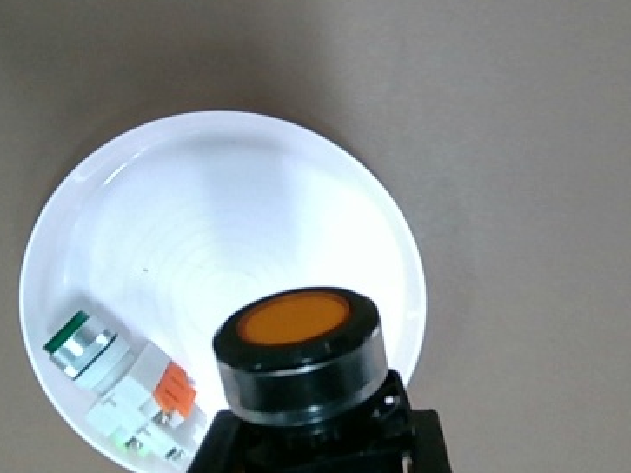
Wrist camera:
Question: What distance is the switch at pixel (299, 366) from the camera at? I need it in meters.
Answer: 0.129 metres

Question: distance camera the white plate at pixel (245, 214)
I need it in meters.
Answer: 0.318 metres

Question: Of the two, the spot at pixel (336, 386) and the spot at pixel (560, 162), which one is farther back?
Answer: The spot at pixel (560, 162)

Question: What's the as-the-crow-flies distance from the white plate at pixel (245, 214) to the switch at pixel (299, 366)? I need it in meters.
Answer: 0.194 metres

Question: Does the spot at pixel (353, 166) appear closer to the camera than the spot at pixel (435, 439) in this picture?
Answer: No

